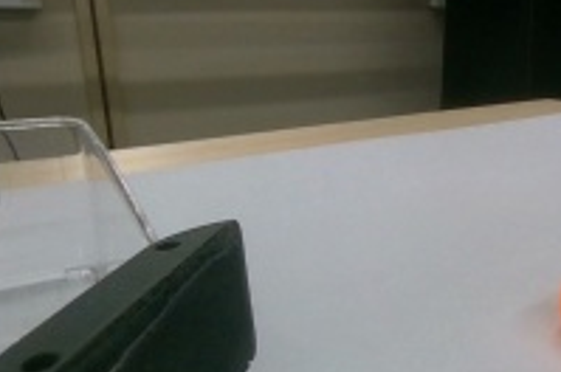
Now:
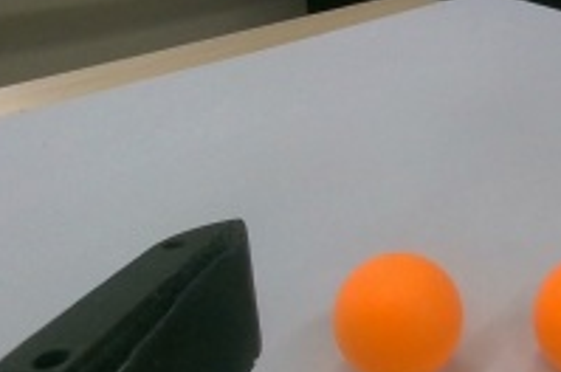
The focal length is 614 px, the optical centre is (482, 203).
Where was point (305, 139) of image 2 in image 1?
[503, 195]
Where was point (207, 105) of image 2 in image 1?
[428, 163]
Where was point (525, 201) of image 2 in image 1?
out of view
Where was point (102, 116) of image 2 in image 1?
[359, 161]
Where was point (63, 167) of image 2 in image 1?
[343, 190]
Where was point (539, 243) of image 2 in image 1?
out of view
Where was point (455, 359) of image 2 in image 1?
out of view
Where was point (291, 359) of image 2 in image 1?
[521, 326]
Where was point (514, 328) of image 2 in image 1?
out of view
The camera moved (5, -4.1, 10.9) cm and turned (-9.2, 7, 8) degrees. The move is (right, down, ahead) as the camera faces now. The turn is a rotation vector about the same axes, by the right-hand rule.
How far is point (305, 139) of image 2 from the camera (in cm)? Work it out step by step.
Same point in image 1: (503, 195)
Lens distortion: small
With the camera's turn undone = (503, 195) rotated by (9.2, -7, -8) degrees = (419, 98)
Parallax in x = 419 − 305 = 114 px
Pixels from centre = 419 − 482 = -63 px
Depth = (focal length × move right − pixels from centre × move ahead) ÷ parallax = (614 × 5 − (-63) × 10.9) ÷ 114 = (3070 − (-686.7)) ÷ 114 = 3756.7 ÷ 114 = 33.0 cm
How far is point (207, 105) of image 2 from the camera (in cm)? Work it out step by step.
Same point in image 1: (428, 163)
Lens distortion: small
With the camera's turn undone = (428, 163) rotated by (9.2, -7, -8) degrees = (337, 74)
Parallax in x = 337 − 207 = 130 px
Pixels from centre = 337 − 482 = -145 px
Depth = (focal length × move right − pixels from centre × move ahead) ÷ parallax = (614 × 5 − (-145) × 10.9) ÷ 130 = (3070 − (-1580.5)) ÷ 130 = 4650.5 ÷ 130 = 35.8 cm
